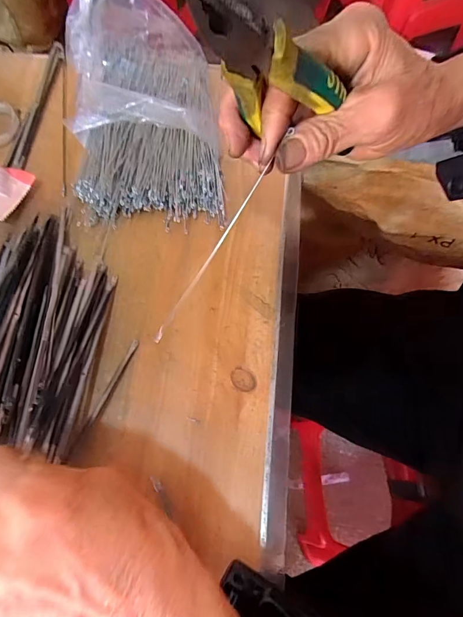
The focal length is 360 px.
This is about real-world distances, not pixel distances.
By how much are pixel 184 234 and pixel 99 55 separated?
7.54 inches

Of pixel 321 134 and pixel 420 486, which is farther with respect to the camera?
pixel 420 486

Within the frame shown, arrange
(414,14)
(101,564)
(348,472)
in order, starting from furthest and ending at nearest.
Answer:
(414,14)
(348,472)
(101,564)

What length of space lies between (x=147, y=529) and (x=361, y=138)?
228 mm

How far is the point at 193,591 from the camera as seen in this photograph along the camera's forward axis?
0.142 metres

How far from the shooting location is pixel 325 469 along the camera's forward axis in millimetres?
813

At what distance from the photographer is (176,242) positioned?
12.56 inches

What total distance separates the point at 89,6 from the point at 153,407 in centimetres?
35.8

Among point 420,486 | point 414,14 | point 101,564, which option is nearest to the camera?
point 101,564

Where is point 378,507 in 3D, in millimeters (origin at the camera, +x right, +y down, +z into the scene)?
(310, 439, 771)

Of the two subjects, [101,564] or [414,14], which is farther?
[414,14]

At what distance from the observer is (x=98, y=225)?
12.55 inches

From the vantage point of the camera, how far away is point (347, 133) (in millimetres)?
210

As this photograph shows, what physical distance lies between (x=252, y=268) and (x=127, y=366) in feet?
0.440

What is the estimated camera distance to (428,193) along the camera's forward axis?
43.2 cm

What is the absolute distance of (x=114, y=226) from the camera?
0.319m

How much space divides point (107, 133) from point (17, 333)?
20.3 cm

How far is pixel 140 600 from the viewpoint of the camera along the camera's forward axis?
132 mm

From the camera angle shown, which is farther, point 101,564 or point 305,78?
point 305,78

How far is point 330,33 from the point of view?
19.8 centimetres

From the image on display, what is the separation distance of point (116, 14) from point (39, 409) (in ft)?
1.168

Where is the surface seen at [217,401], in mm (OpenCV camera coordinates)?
(-13, 72, 263)

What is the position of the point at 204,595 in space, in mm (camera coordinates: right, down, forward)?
(-13, 127, 144)
